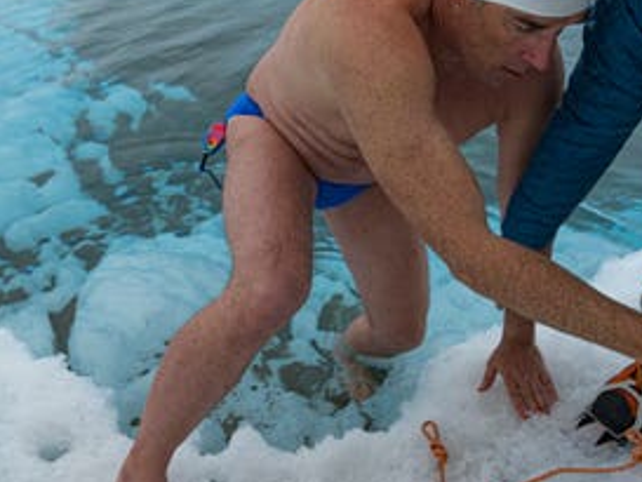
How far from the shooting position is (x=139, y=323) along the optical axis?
2.56 meters

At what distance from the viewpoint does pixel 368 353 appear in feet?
8.06

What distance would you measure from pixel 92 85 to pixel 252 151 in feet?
10.0

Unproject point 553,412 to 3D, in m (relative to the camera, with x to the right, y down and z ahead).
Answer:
(0.58, 0.43, 1.84)

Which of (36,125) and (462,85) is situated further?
(36,125)

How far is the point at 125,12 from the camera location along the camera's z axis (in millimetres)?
5987

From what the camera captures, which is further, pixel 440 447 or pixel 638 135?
pixel 638 135

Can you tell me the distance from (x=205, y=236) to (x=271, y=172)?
136 centimetres

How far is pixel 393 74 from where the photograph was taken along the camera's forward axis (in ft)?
4.53

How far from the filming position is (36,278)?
2.79 m

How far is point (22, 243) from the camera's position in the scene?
300 cm

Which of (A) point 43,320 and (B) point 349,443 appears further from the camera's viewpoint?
(A) point 43,320

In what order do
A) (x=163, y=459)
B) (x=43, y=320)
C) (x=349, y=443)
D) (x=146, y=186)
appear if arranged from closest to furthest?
1. (x=163, y=459)
2. (x=349, y=443)
3. (x=43, y=320)
4. (x=146, y=186)

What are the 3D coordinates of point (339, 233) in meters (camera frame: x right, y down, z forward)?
(0.05, -0.02, 2.21)

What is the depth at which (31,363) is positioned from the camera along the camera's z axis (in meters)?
2.25

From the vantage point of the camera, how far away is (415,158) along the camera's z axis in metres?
1.33

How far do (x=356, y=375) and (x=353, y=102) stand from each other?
1.22m

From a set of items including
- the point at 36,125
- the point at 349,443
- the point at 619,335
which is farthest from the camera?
the point at 36,125

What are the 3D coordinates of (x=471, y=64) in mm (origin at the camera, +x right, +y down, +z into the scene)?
(348, -410, 1707)

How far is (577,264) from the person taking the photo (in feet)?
9.55

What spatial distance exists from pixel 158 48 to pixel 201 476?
3.81 meters

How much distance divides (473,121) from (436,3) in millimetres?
362

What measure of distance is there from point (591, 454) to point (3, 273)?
222cm
